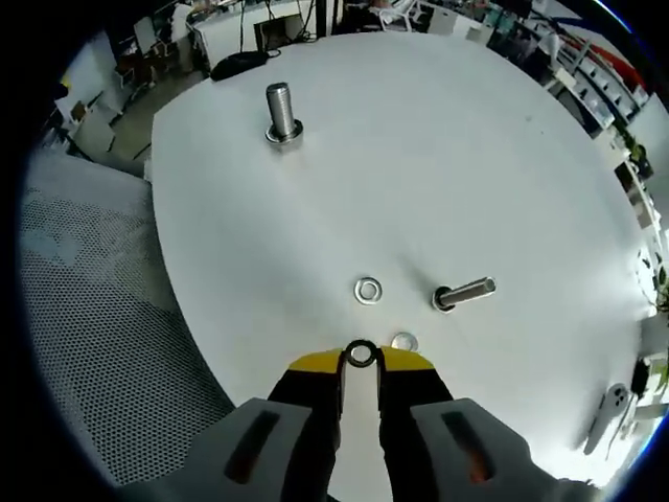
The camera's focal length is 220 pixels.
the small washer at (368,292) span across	1.9 cm
